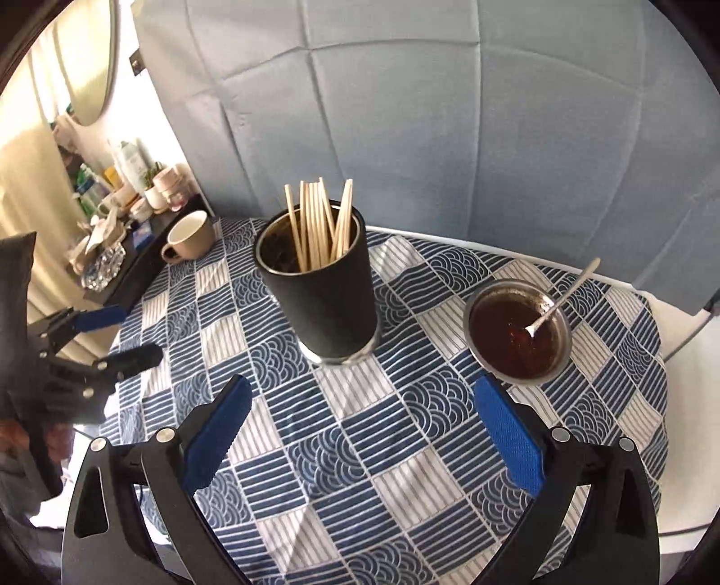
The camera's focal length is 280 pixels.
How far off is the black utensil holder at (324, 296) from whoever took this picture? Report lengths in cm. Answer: Approximately 23.6 centimetres
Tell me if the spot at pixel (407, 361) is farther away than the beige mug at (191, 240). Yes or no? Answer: No
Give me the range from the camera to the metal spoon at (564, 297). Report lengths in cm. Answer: Approximately 28.6 centimetres
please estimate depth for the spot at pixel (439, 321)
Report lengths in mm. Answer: Approximately 350 millimetres
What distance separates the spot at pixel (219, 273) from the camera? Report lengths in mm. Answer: Approximately 464 millimetres
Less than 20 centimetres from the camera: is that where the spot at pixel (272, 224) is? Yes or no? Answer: No
